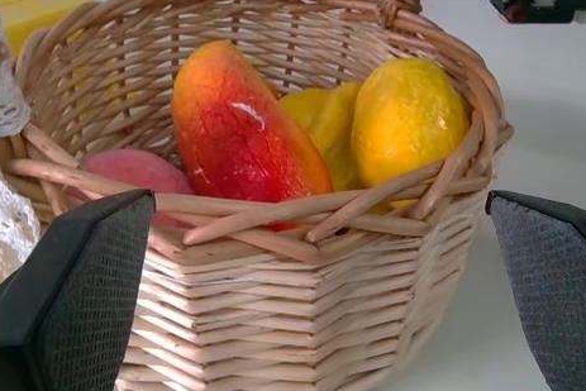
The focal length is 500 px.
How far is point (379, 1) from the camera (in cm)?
25.0
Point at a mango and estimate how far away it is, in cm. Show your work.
Position in the image: (246, 151)
Edges: (189, 178), (281, 107)
Span in the image = sqrt((281 - 189)^2 + (178 - 107)^2) = 116 px
Real span ≈ 4.9 cm
Distance = focal length * real span / span in the image = 500 * 4.9 / 116 = 21.1 cm
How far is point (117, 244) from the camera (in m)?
0.084
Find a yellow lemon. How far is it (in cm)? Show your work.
Position in the image: (409, 124)
Edges: (352, 135), (457, 93)
Span in the image = sqrt((457 - 352)^2 + (135 - 93)^2) = 113 px
Real span ≈ 4.7 cm
Distance = focal length * real span / span in the image = 500 * 4.7 / 113 = 20.8 cm
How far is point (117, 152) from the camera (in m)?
0.217
